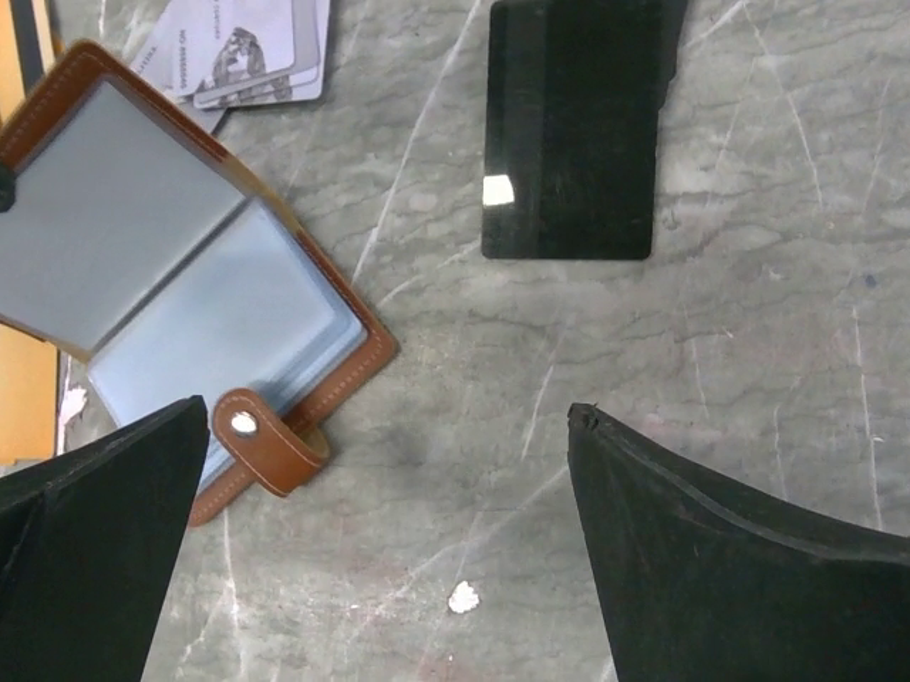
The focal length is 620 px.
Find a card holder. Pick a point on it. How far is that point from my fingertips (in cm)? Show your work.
Where the fingertips would meet: pixel (382, 415), depth ≈ 14.9 cm
Card holder: pixel (150, 263), depth ≈ 22.8 cm
Ahead = object depth − fingertip depth = 22.8 − 14.9 = 7.9 cm
Right of the fingertips ≈ -8.9 cm
Down from the fingertips ≈ -4.6 cm
Total distance = √(ahead² + right² + down²) = √(7.9² + (-8.9)² + (-4.6)²) = 12.8 cm
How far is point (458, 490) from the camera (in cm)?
20.3
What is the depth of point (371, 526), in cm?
21.1
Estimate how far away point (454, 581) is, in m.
0.201
